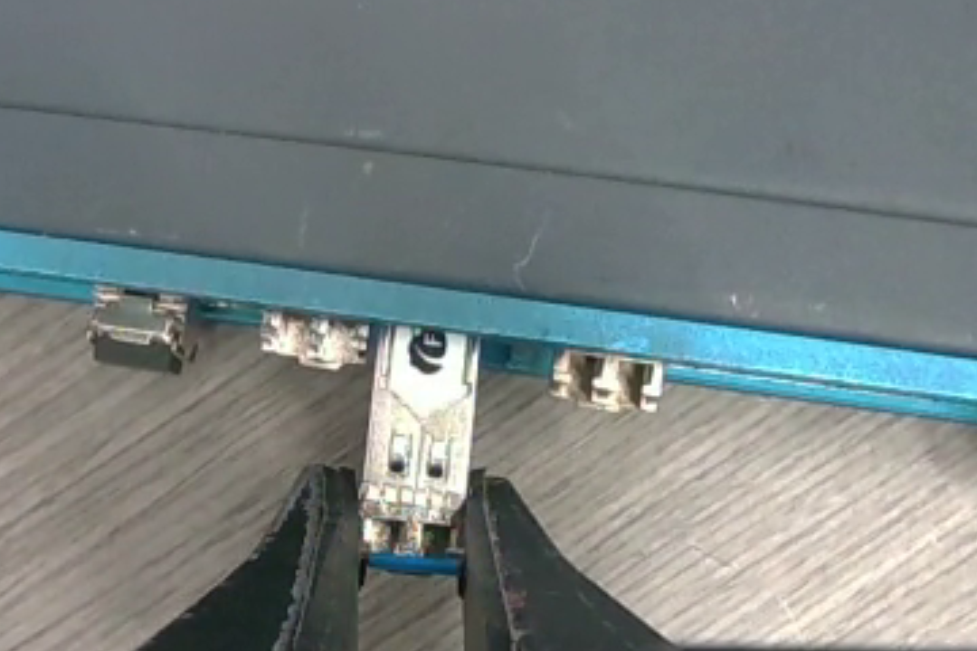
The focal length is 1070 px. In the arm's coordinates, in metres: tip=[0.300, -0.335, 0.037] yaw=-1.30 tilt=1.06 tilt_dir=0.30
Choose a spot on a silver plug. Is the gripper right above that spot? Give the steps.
Silver plug: at (416, 432)
Going straight down, the gripper lands at: (412, 505)
Gap right in the image ≈ 0.001 m
Gap up in the image ≈ 0.009 m
Image right, in the arm's axes = (cos(yaw), sin(yaw)) = (cos(-1.30), sin(-1.30)) = (0.267, -0.964)
Image up, in the arm's axes = (-sin(yaw), cos(yaw)) = (0.964, 0.267)
Move = gap right × image right + gap up × image up = 0.001 × (0.267, -0.964) + 0.009 × (0.964, 0.267) = (0.009, 0.001) m
New position = tip + move = (0.300, -0.335) + (0.009, 0.001) = (0.309, -0.334) m
Length of the move = √(0.009² + 0.001²) = 0.009 m
Lined up (within 0.02 m)? 0.009 < 0.02, so yes
